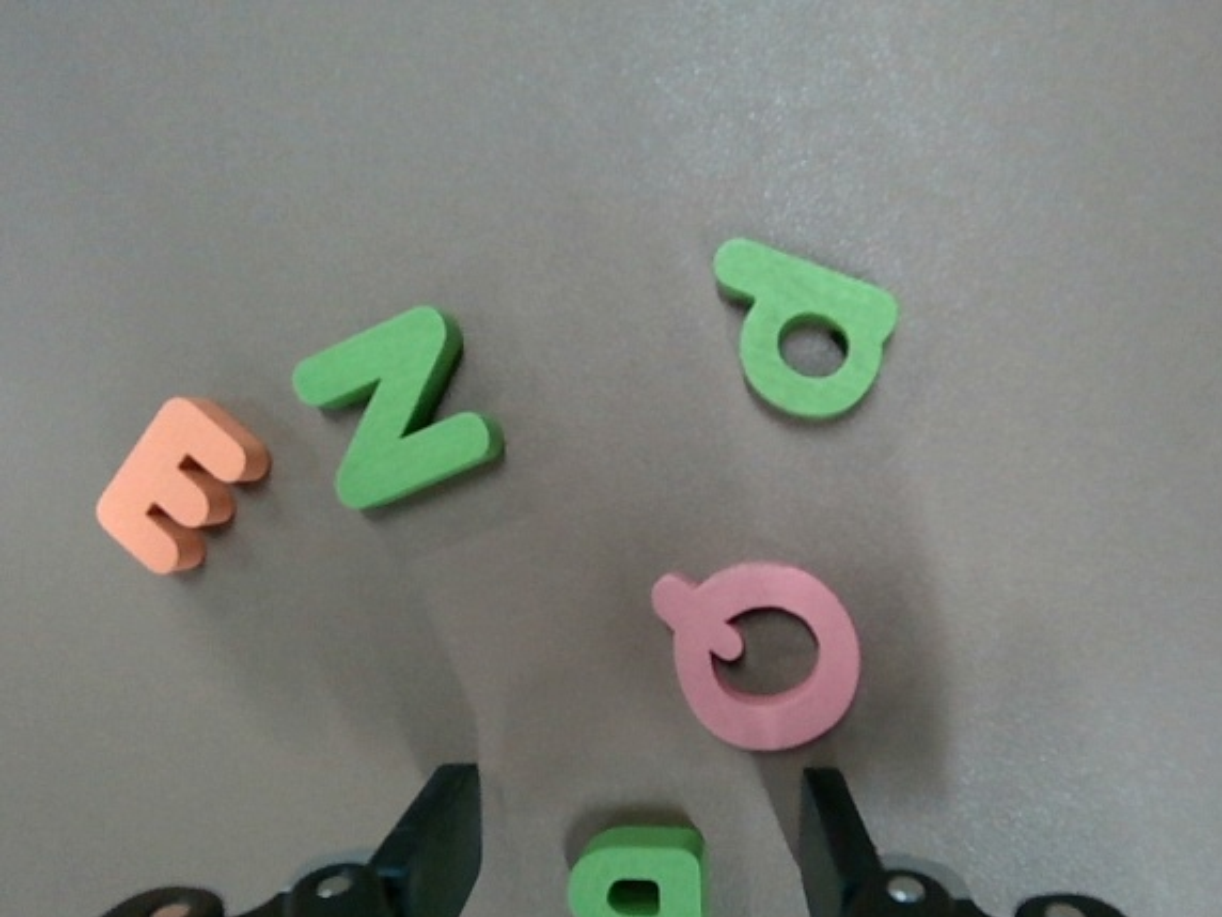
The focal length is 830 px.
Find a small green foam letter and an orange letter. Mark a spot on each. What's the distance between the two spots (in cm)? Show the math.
Small green foam letter: pixel (637, 881), depth ≈ 15.7 cm
Orange letter: pixel (167, 490), depth ≈ 15.7 cm
Offset in the image plane ≈ 11.7 cm
Depth offset = 15.7 − 15.7 = 0.0 cm
Distance = √(offset in the image plane² + depth offset²) = √(11.7² + 0.0²) = 11.7 cm
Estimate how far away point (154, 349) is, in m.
0.164
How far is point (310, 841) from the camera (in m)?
0.168
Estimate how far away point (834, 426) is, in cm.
14.7
